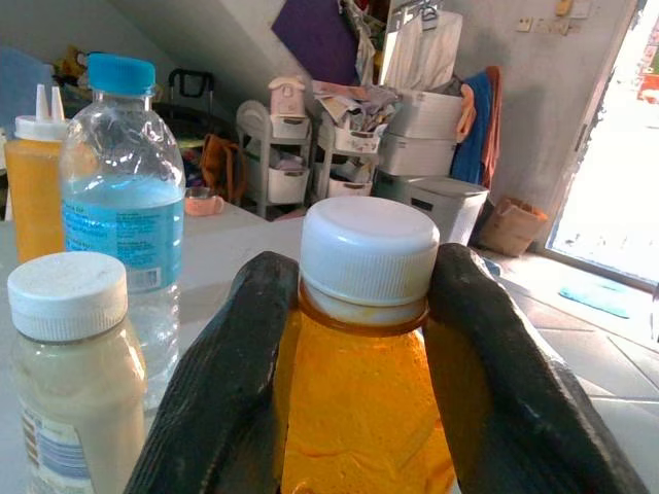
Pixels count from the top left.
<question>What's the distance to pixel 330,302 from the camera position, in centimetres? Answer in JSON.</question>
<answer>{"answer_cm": 8}</answer>
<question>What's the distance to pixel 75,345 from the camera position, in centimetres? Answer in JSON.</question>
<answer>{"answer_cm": 16}</answer>
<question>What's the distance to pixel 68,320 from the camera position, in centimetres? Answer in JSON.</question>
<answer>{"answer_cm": 15}</answer>
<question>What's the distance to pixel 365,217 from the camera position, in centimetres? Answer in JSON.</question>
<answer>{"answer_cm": 8}</answer>
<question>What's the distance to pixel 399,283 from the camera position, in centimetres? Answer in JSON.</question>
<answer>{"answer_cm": 8}</answer>
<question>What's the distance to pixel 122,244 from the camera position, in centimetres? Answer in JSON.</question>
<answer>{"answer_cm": 22}</answer>
